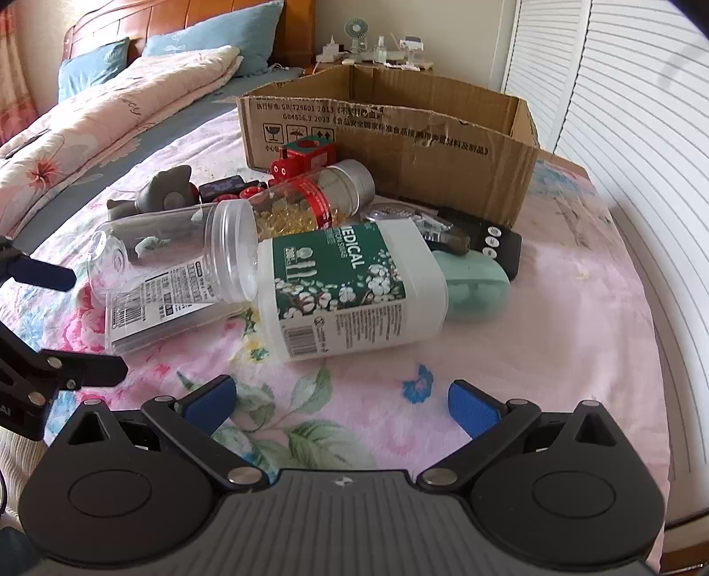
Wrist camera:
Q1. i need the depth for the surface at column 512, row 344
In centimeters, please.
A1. 17.0

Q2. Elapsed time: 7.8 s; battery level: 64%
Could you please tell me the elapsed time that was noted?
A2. 7.8 s

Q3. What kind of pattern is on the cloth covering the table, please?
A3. The cloth has a floral pattern with flowers and green leaves on a pink background.

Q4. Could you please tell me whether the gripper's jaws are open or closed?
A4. The gripper's jaws are open, with a wide gap between the blue pads.

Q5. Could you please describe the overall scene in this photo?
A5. A black gripper with blue pads reaches over a table covered with a pink floral cloth, where several containers and small objects are piled together. A cardboard box stands behind the pile, and another black mechanical part enters from the left. In the background there is a bed with blue pillows, along with a white louvred panel on the right.

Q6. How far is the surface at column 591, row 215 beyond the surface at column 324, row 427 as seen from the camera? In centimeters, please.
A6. 12.9

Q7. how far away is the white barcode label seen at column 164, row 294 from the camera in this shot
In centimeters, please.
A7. 17.8

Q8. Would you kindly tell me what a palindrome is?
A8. A palindrome is a word or phrase that reads the same forwards and backwards, such as "level".

